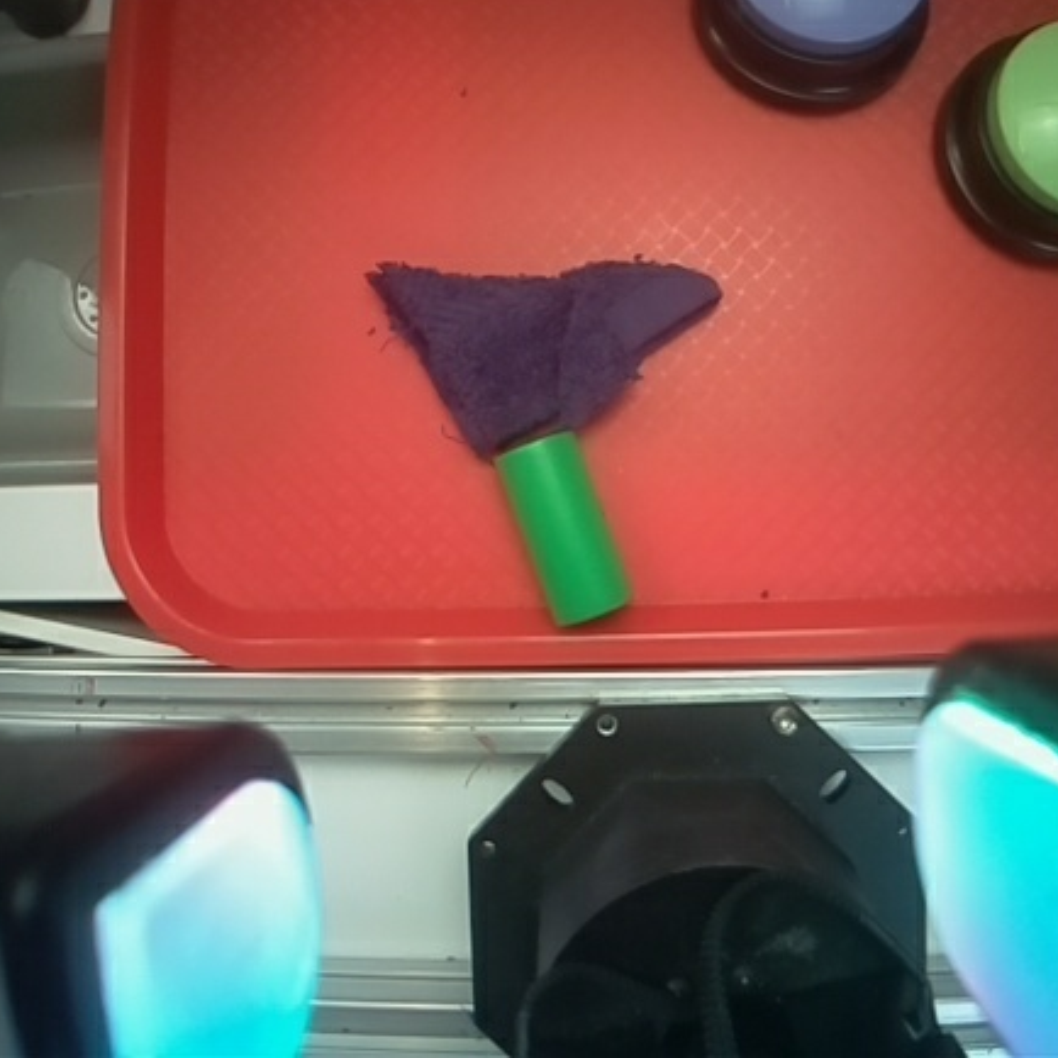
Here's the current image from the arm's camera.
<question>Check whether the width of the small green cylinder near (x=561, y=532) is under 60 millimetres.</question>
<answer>yes</answer>
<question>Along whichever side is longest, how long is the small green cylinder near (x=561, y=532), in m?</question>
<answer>I'd guess 0.061 metres.</answer>
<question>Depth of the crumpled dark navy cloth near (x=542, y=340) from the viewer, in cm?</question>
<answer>Its depth is about 27.1 centimetres.</answer>
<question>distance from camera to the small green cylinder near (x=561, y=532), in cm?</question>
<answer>Roughly 26.4 centimetres.</answer>
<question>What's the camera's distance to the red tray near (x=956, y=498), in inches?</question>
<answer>Depth: 11.4 inches.</answer>
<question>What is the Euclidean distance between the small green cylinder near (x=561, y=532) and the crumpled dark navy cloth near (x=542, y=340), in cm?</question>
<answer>6.5 centimetres</answer>
